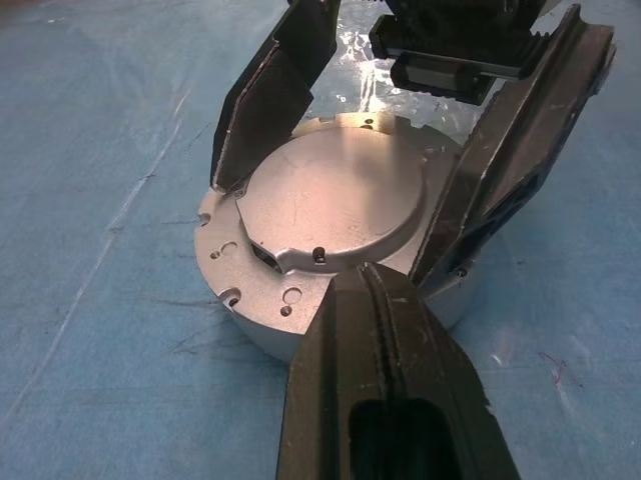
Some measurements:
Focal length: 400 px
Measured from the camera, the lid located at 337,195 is 4.4 inches away.
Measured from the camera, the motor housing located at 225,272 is 4.5 inches away.
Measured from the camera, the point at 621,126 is 6.3 inches away.
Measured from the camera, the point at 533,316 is 4.7 inches away.
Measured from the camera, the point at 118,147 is 8.4 inches away.
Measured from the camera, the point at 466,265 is 4.0 inches away.
